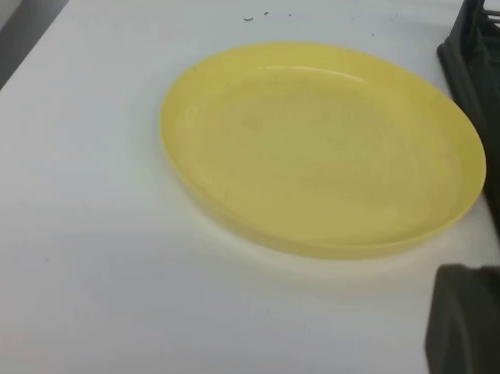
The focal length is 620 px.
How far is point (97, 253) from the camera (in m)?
0.303
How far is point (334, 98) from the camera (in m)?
0.423
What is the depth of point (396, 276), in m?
0.312
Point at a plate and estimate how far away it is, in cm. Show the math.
Position in the image: (321, 149)
Edges: (160, 120), (483, 181)
Size in pixels = √((483 - 160)² + (181 - 120)²) = 329 px
Physical size ≈ 19.1 cm
Depth = focal length · physical size / size in pixels = 620 · 19.1 / 329 = 36.0 cm
